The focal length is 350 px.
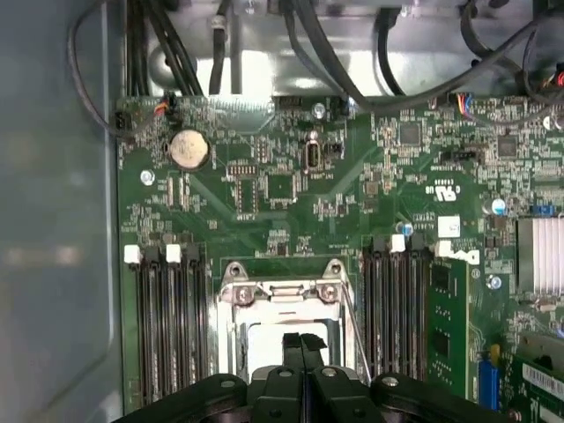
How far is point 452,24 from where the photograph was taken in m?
0.21

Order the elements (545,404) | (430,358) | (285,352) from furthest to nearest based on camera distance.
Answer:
(430,358) → (545,404) → (285,352)

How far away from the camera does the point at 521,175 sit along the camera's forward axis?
20.1 cm

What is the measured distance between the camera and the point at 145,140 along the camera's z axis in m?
0.19

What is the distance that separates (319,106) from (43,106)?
0.13m

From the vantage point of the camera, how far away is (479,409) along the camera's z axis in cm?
8.9

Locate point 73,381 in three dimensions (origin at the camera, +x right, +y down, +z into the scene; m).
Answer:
(-0.087, 0.070, 0.146)

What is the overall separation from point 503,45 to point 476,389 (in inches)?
7.55

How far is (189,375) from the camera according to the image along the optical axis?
0.624 ft

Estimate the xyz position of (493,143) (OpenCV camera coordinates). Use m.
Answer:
(0.123, -0.042, 0.200)

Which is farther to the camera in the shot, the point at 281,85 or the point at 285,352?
the point at 281,85

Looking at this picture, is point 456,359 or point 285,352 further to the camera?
point 456,359

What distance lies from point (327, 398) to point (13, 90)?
13.7cm

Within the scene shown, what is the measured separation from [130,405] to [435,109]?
0.777 feet

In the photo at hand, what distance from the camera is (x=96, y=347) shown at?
0.17 metres

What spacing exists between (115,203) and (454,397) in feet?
0.57

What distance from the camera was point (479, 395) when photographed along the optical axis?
0.20m

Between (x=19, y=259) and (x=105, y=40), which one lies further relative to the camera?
(x=105, y=40)

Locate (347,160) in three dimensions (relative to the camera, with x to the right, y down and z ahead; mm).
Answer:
(38, -31, 196)

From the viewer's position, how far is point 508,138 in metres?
0.20

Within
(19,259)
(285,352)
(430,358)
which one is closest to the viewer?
(19,259)

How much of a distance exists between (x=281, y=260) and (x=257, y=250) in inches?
0.56

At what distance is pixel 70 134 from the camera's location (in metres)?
0.15
